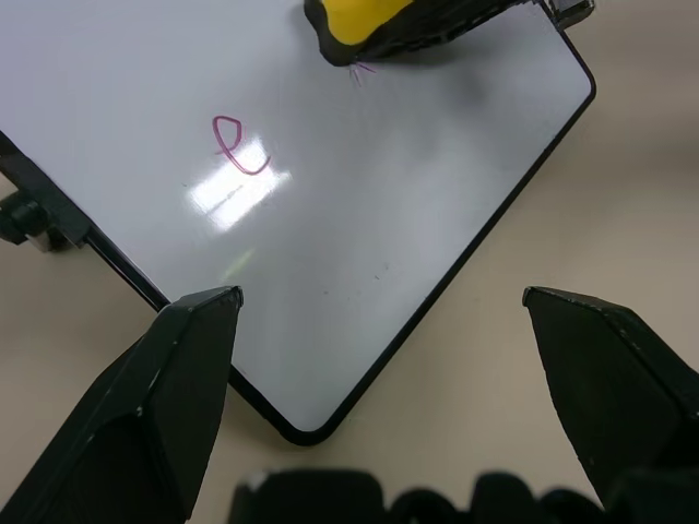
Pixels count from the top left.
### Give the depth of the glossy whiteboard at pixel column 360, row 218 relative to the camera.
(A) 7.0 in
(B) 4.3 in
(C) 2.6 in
(A)

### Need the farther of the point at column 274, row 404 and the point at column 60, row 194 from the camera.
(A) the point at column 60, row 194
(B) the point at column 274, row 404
(B)

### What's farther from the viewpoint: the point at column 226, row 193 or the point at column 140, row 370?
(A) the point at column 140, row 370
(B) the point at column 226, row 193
(B)

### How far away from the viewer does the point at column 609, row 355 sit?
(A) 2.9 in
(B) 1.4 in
(A)

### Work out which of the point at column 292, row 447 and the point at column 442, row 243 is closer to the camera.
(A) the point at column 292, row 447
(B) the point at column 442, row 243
(A)

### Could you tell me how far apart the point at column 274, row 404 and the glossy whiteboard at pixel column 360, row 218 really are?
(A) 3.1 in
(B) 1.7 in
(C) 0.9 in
(A)

